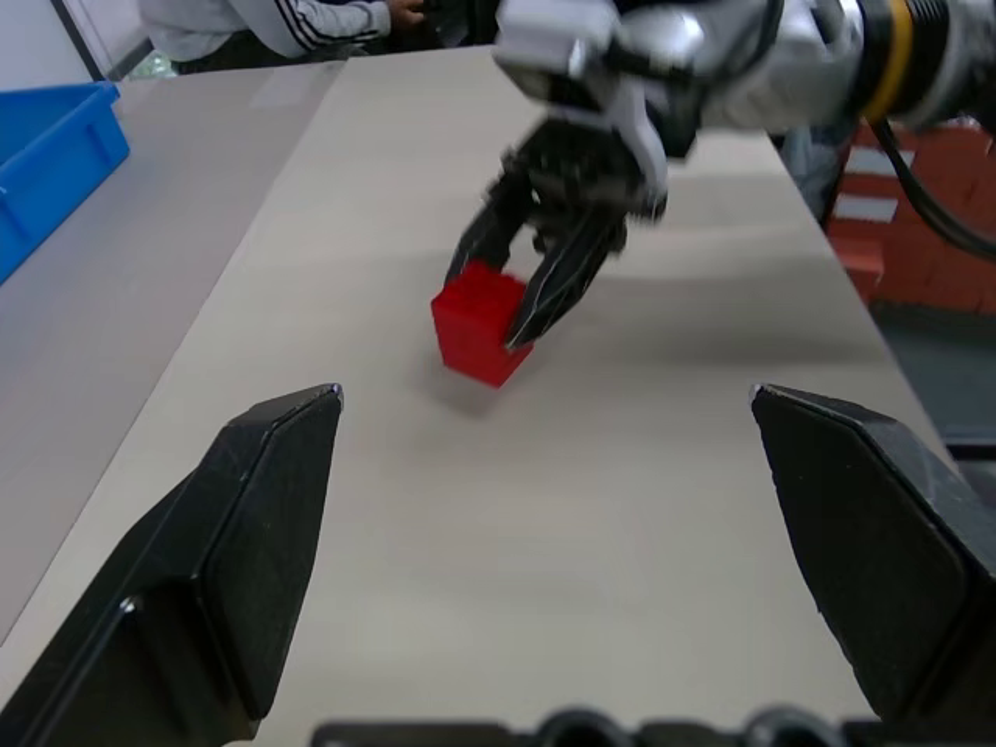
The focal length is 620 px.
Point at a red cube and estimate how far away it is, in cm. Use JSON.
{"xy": [481, 321], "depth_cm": 26.7}
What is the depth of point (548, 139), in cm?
27.3
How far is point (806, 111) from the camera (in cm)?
28.7
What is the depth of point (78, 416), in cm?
32.2
